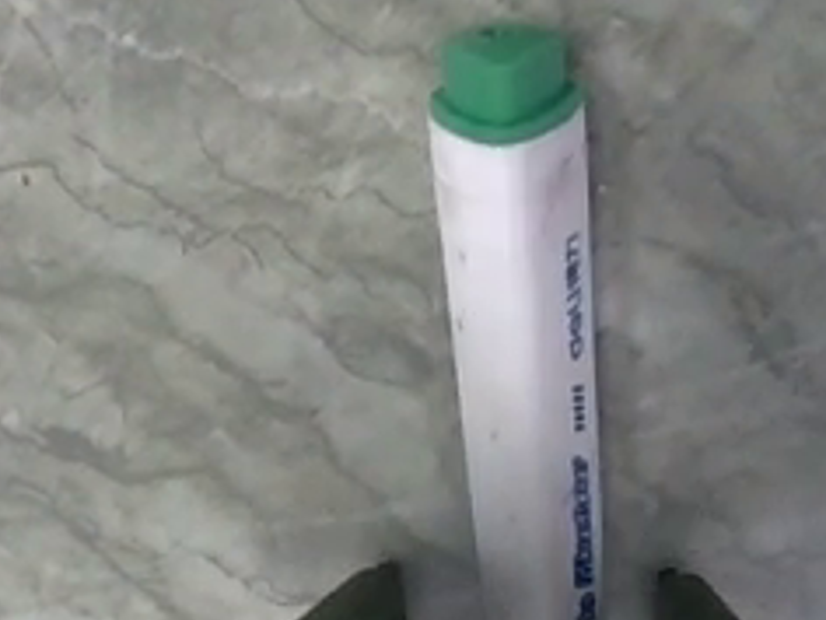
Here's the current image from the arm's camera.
Before I do anything, I need to know how wide the green cap at pixel (502, 71) is. Use a full sentence. The green cap at pixel (502, 71) has a width of 0.011 meters.
How far away does the green cap at pixel (502, 71) sit from the point where this was shot? Use a full sentence. The z-distance from the camera to the green cap at pixel (502, 71) is 0.112 meters.
